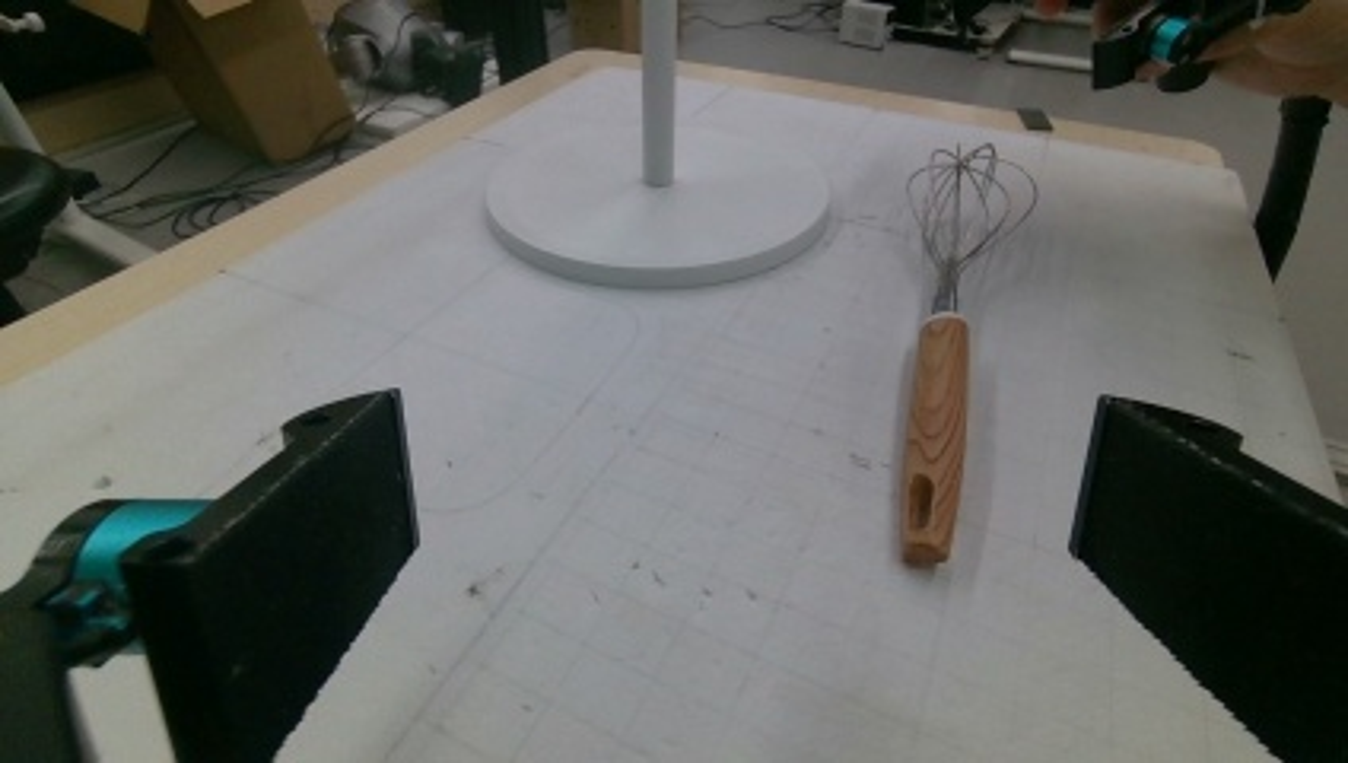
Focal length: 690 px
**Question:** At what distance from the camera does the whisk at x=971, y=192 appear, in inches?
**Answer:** I'd estimate 18 inches.

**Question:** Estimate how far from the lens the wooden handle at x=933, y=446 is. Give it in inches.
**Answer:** I'd estimate 10 inches.

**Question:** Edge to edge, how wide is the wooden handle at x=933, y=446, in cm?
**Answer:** That'd be about 2 centimetres.

